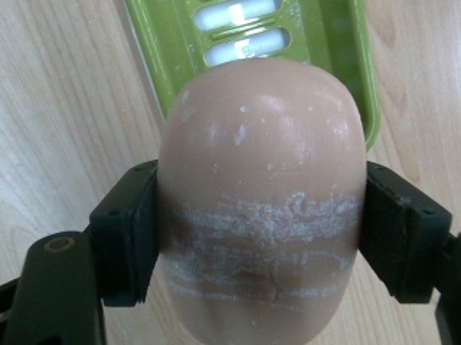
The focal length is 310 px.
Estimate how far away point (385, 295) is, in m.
0.202
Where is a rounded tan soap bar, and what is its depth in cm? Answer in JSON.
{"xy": [261, 184], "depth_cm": 6.6}
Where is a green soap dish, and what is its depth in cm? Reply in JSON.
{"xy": [195, 33], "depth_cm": 14.4}
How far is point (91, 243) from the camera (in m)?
0.065
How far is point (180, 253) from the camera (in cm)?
7.7
